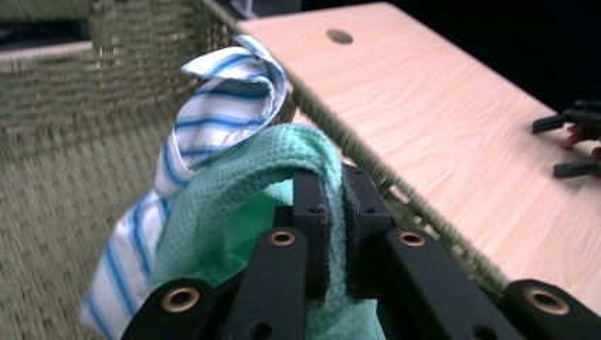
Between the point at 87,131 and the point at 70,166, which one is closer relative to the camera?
the point at 70,166

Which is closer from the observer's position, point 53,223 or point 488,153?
point 53,223

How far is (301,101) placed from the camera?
0.678ft

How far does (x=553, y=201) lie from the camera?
1.275 feet

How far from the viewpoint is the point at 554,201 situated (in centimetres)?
38.9

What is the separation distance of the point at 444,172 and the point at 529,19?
926 mm

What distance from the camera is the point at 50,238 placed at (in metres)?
0.215

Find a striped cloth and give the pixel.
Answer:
(214,106)

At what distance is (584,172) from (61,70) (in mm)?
587

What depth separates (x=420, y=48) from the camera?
22.79 inches

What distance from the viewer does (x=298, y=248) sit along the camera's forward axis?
2.63 inches

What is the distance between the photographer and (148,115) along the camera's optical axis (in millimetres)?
307

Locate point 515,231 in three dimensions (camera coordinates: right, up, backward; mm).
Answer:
(238, -68, -339)

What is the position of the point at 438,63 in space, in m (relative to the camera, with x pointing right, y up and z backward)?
(0.253, 0.196, -0.560)

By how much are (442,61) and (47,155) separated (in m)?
0.599

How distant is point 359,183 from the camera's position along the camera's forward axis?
9.5 cm

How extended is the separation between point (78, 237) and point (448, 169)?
0.379 m

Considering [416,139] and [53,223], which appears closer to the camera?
[53,223]
